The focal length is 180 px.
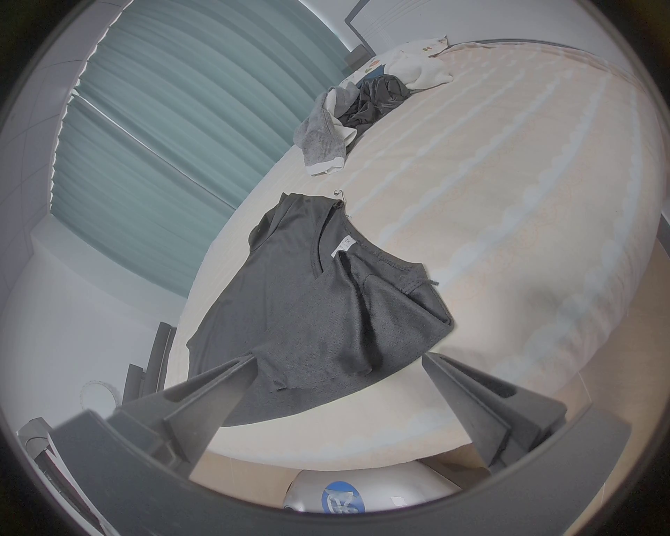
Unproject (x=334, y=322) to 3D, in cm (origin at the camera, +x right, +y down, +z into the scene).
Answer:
(0.0, 4.9, 15.9)

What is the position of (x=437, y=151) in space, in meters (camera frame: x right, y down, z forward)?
(0.129, -0.146, 0.184)

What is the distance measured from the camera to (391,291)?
0.133 m

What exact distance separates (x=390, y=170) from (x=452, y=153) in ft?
0.280

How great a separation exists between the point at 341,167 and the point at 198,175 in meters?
1.662

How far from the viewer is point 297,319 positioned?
0.621ft

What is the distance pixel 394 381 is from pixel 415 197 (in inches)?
6.80

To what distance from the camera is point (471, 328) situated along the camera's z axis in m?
0.093

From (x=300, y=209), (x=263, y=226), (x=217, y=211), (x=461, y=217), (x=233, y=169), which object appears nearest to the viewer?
(x=461, y=217)

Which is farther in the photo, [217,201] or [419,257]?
[217,201]

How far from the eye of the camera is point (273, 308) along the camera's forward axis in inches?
9.80

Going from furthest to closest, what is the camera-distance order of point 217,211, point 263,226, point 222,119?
point 217,211
point 222,119
point 263,226

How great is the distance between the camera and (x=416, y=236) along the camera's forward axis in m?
0.154

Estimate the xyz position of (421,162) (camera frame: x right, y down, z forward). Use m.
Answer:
(0.109, -0.133, 0.195)

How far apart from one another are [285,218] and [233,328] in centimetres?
23.8

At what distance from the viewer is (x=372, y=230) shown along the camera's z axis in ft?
0.637

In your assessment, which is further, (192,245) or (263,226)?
(192,245)

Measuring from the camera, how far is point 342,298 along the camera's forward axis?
0.167 meters

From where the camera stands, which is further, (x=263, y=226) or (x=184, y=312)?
(x=184, y=312)

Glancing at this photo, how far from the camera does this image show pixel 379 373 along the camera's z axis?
0.111 m

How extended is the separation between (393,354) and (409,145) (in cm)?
27.7

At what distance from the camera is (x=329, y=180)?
1.104ft

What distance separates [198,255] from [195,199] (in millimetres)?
702
